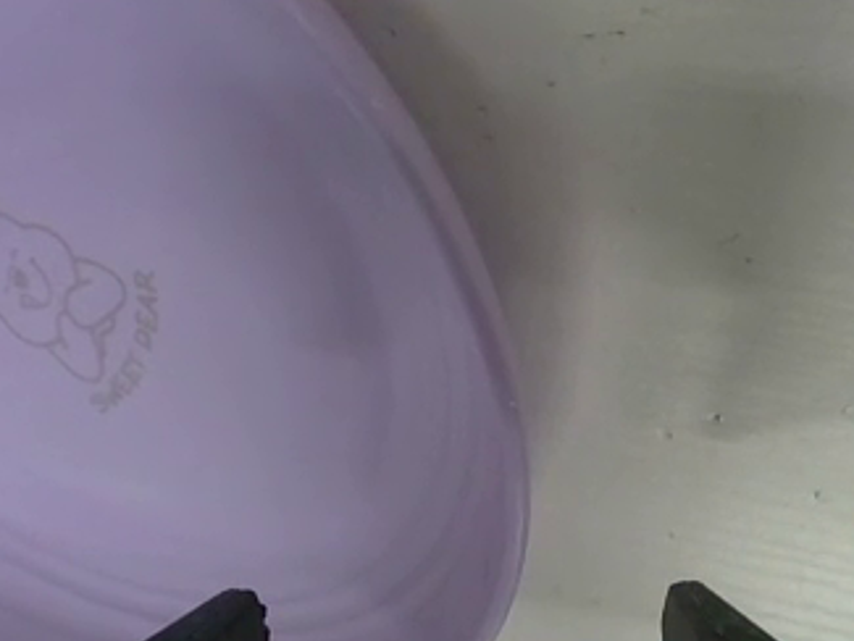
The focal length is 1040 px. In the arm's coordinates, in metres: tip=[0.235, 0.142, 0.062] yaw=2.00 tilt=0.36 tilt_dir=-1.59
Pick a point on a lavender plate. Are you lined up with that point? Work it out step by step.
Lavender plate: pixel (48, 279)
Spot straight below the gripper: (528, 471)
Error right in the picture ≈ -0.091 m
Error up in the picture ≈ 0.018 m
Picture right, in the arm's axes = (cos(yaw), sin(yaw)) = (cos(2.00), sin(2.00)) = (-0.416, 0.909)
Picture up, in the arm's axes = (-sin(yaw), cos(yaw)) = (-0.909, -0.416)
Move = error right × picture right + error up × picture up = -0.091 × (-0.416, 0.909) + 0.018 × (-0.909, -0.416) = (0.021, -0.090) m
Goal = tip + move = (0.235, 0.142) + (0.021, -0.090) = (0.256, 0.052) m
Length of the move = √(0.021² + (-0.090)²) = 0.092 m
Lined up (within 0.02 m)? 0.092 ≥ 0.02, so no
